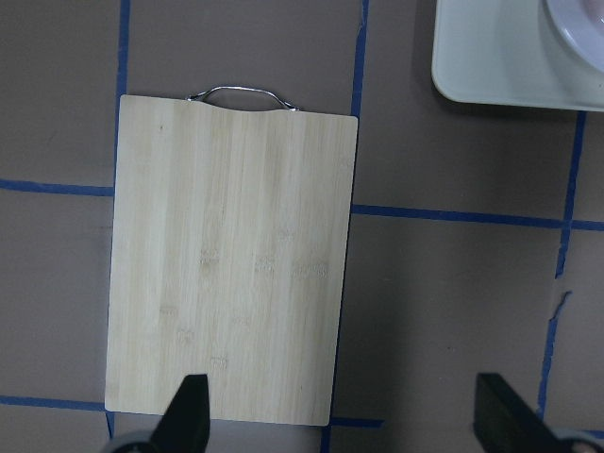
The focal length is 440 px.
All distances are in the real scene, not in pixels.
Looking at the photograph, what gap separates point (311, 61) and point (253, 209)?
16.5cm

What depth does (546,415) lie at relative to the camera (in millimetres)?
490

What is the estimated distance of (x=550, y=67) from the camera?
453mm

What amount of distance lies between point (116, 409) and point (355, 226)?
1.075ft

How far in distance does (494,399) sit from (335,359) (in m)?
0.36

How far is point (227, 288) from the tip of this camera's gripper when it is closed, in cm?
32.0

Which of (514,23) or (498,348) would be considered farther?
(498,348)

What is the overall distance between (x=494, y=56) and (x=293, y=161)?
0.23 metres

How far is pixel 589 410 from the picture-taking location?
1.605 feet

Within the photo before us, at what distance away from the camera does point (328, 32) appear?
1.471 ft

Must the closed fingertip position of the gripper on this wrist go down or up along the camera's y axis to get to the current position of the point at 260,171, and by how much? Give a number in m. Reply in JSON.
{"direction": "up", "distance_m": 0.115}

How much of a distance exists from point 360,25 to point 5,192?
0.41m

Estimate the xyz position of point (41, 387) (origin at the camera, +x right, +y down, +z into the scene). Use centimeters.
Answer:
(-29.2, 17.8, 47.9)

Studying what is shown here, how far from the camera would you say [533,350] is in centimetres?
48.1

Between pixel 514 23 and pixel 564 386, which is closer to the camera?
pixel 514 23

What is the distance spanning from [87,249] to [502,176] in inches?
17.66

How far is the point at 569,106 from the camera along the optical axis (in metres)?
0.46

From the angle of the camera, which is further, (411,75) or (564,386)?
(564,386)

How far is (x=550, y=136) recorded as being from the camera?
0.46 meters

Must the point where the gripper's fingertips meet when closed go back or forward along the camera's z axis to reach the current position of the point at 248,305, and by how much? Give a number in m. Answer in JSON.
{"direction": "forward", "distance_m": 0.307}

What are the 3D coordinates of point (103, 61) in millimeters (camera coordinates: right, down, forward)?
(-208, -168, 447)

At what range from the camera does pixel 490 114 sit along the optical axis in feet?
1.50

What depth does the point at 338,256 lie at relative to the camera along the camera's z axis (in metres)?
0.47

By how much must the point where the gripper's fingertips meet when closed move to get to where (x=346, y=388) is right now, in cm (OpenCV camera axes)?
(3.3, 12.2, 32.4)

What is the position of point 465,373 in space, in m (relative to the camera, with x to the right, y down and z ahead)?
(0.177, 0.164, 0.484)
